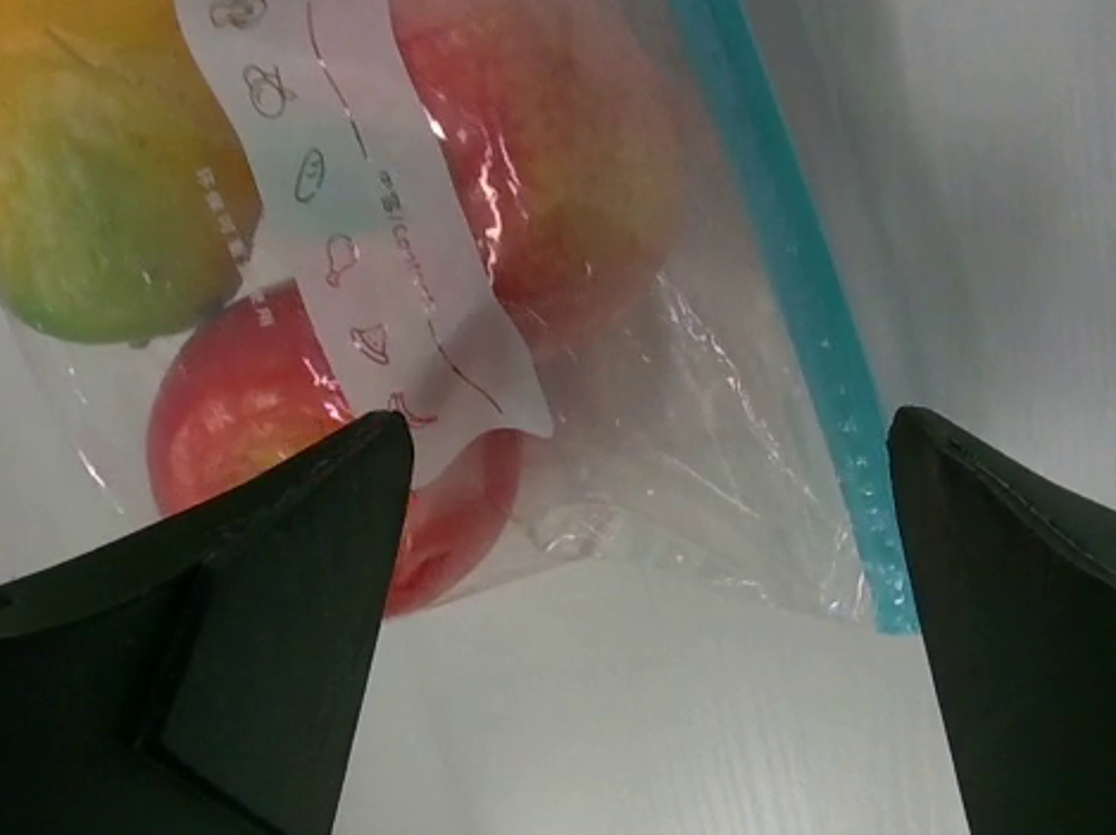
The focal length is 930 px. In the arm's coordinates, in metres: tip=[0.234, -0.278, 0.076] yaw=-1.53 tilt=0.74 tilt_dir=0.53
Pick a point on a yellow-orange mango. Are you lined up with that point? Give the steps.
Yellow-orange mango: pixel (58, 101)
Spot straight below the gripper: (756, 345)
Error right in the picture ≈ -0.100 m
Error up in the picture ≈ 0.053 m
Picture right, in the arm's axes = (cos(yaw), sin(yaw)) = (cos(-1.53), sin(-1.53)) = (0.041, -0.999)
Picture up, in the arm's axes = (-sin(yaw), cos(yaw)) = (0.999, 0.041)
Move = error right × picture right + error up × picture up = -0.100 × (0.041, -0.999) + 0.053 × (0.999, 0.041) = (0.049, 0.102) m
Goal = tip + move = (0.234, -0.278) + (0.049, 0.102) = (0.283, -0.176) m
Distance to move = √(0.049² + 0.102²) = 0.113 m
Lined up (within 0.02 m)? 0.113 ≥ 0.02, so no
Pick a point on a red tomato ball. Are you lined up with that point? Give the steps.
Red tomato ball: pixel (251, 434)
Spot straight below the gripper: (756, 345)
Error right in the picture ≈ -0.059 m
Error up in the picture ≈ -0.001 m
Picture right, in the arm's axes = (cos(yaw), sin(yaw)) = (cos(-1.53), sin(-1.53)) = (0.041, -0.999)
Picture up, in the arm's axes = (-sin(yaw), cos(yaw)) = (0.999, 0.041)
Move = error right × picture right + error up × picture up = -0.059 × (0.041, -0.999) + (-0.001) × (0.999, 0.041) = (-0.003, 0.059) m
Goal = tip + move = (0.234, -0.278) + (-0.003, 0.059) = (0.231, -0.219) m
Distance to move = √((-0.003)² + 0.059²) = 0.059 m
Lined up (within 0.02 m)? 0.059 ≥ 0.02, so no
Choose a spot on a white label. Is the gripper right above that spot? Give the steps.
White label: pixel (343, 148)
Spot straight below the gripper: (756, 345)
Error right in the picture ≈ -0.042 m
Error up in the picture ≈ 0.046 m
Picture right, in the arm's axes = (cos(yaw), sin(yaw)) = (cos(-1.53), sin(-1.53)) = (0.041, -0.999)
Picture up, in the arm's axes = (-sin(yaw), cos(yaw)) = (0.999, 0.041)
Move = error right × picture right + error up × picture up = -0.042 × (0.041, -0.999) + 0.046 × (0.999, 0.041) = (0.044, 0.044) m
Goal = tip + move = (0.234, -0.278) + (0.044, 0.044) = (0.278, -0.234) m
Distance to move = √(0.044² + 0.044²) = 0.062 m
Lined up (within 0.02 m)? 0.062 ≥ 0.02, so no
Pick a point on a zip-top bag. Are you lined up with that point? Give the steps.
Zip-top bag: pixel (653, 434)
Spot straight below the gripper: (756, 345)
Error right in the picture ≈ -0.025 m
Error up in the picture ≈ -0.025 m
Picture right, in the arm's axes = (cos(yaw), sin(yaw)) = (cos(-1.53), sin(-1.53)) = (0.041, -0.999)
Picture up, in the arm's axes = (-sin(yaw), cos(yaw)) = (0.999, 0.041)
Move = error right × picture right + error up × picture up = -0.025 × (0.041, -0.999) + (-0.025) × (0.999, 0.041) = (-0.026, 0.024) m
Goal = tip + move = (0.234, -0.278) + (-0.026, 0.024) = (0.208, -0.254) m
Distance to move = √((-0.026)² + 0.024²) = 0.035 m
Lined up (within 0.02 m)? 0.035 ≥ 0.02, so no
